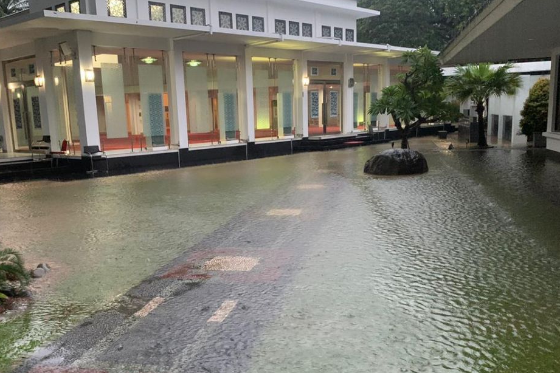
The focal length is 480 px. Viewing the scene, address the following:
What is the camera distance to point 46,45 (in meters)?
15.3

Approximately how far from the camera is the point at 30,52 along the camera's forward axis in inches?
644

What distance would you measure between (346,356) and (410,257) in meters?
2.65

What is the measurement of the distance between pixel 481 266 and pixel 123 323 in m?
4.03

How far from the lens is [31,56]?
16.6 meters

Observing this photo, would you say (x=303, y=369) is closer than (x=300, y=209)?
Yes

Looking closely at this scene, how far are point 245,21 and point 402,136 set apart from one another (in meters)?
11.0

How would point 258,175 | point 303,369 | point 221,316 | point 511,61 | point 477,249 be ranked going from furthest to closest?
point 511,61 > point 258,175 > point 477,249 > point 221,316 > point 303,369

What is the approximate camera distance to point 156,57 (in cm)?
1641

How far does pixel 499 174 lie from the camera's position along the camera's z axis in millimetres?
12664

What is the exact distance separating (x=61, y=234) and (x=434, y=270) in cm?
564

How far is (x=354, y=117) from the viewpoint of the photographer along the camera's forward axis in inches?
995

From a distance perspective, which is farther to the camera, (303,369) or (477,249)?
(477,249)

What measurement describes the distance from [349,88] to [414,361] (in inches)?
834

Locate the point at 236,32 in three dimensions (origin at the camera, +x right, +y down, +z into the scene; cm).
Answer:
(-147, -524, 1632)

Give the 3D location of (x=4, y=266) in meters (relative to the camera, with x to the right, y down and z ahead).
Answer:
(-2.91, 0.85, 4.99)

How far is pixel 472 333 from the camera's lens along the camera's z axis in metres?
4.13

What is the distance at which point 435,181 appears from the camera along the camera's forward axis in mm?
11765

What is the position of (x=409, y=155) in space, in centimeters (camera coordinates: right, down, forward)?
(346, -82, 1307)

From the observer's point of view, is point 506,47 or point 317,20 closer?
point 506,47

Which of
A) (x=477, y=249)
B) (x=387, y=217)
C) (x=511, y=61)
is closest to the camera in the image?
(x=477, y=249)

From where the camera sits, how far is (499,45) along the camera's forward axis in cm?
1490

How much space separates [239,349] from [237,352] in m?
0.05
